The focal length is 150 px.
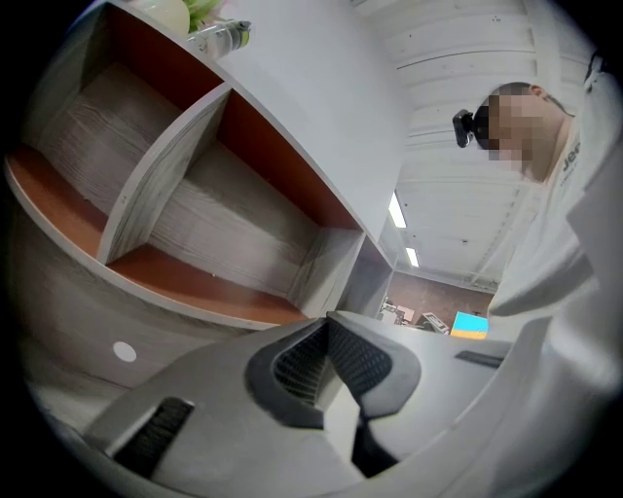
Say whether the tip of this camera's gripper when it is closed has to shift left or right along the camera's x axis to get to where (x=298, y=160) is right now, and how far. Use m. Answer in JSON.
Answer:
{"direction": "left", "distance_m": 0.031}

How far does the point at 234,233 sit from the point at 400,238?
3345mm

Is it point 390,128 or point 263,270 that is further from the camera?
point 390,128

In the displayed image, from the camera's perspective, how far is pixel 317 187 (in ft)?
0.722

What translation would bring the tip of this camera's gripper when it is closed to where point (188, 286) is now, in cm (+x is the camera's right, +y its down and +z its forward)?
(-15.8, -0.7, 2.8)

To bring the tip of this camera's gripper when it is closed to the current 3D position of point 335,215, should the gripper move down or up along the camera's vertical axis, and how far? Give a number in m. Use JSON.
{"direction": "up", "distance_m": 0.115}

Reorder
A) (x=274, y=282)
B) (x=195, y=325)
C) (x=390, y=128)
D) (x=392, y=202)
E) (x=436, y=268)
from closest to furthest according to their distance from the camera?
(x=195, y=325) → (x=274, y=282) → (x=390, y=128) → (x=392, y=202) → (x=436, y=268)

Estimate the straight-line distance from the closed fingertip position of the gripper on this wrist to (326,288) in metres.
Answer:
0.173

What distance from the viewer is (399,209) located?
178.5 cm

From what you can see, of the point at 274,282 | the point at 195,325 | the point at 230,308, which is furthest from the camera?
the point at 274,282

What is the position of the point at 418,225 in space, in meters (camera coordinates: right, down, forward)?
(1.986, -0.421, 2.496)

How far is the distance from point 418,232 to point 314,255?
3204 mm

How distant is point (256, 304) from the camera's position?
209 mm

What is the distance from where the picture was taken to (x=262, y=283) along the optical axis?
0.967ft

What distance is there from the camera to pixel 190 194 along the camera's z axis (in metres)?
0.184

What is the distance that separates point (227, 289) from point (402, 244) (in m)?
3.583

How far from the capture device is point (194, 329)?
0.668 feet

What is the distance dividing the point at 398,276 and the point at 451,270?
1716 mm

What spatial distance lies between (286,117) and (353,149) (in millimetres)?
250

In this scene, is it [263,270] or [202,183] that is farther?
[263,270]

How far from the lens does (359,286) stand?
498 millimetres

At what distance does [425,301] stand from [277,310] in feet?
17.127

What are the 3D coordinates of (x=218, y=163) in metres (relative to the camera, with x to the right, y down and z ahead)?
(-0.164, -0.141, 0.203)

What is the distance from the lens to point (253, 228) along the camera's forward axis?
267 mm

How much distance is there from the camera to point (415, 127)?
1.054m

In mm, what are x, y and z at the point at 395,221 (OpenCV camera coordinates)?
(1228, -393, 2073)

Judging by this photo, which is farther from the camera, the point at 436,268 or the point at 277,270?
the point at 436,268
